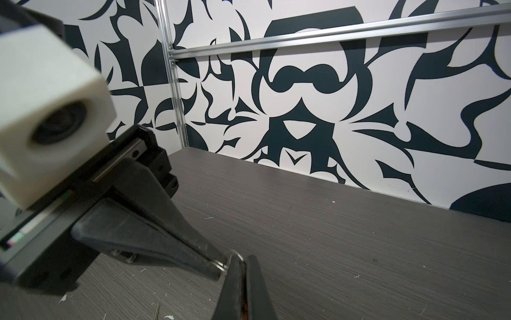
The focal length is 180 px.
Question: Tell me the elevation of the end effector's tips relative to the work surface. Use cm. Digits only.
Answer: 24.4

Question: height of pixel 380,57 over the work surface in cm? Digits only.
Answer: 34.4

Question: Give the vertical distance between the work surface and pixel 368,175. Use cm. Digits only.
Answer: 3.6

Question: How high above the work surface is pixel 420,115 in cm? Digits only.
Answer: 21.6

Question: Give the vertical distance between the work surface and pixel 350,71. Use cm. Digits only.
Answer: 31.5

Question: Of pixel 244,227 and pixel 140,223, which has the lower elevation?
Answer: pixel 244,227

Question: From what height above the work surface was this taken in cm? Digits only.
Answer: 33.1

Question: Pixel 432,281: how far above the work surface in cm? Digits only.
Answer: 0.0

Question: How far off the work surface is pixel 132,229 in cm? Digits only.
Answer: 26.2

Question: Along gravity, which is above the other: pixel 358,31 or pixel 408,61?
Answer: pixel 358,31

